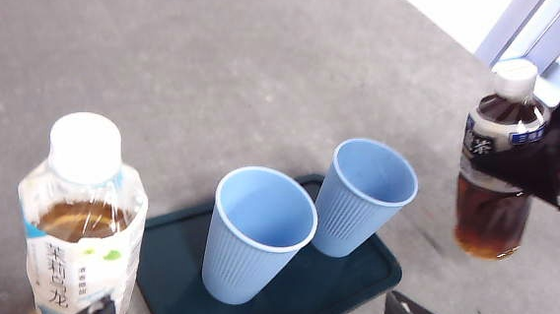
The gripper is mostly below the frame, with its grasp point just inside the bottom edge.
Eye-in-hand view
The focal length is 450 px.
pointing line of jaws within 3 cm of the white cap located at (85, 142)
no
right of the claw: the dark tea bottle located at (508, 119)?
yes
